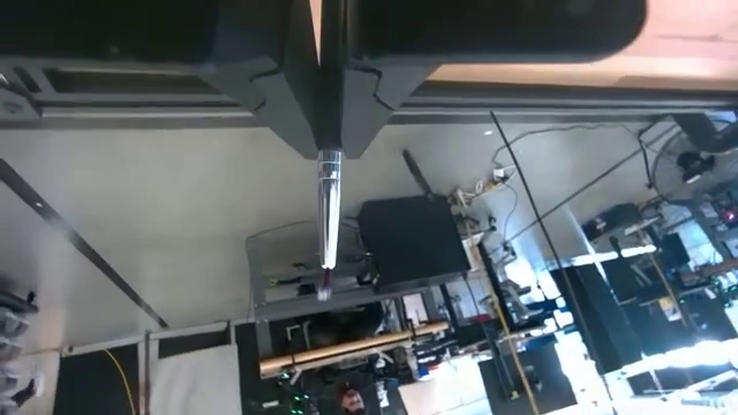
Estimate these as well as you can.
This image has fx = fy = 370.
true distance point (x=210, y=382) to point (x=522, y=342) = 3.0 meters
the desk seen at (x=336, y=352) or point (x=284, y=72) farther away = The desk seen at (x=336, y=352)
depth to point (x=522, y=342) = 2.9 meters
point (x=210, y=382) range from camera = 3.8 meters
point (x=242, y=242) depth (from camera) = 2.5 meters
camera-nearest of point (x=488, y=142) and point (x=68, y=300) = Point (x=488, y=142)
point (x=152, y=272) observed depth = 2.7 meters
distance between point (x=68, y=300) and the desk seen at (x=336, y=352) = 2.1 meters
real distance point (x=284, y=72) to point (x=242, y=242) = 2.6 meters
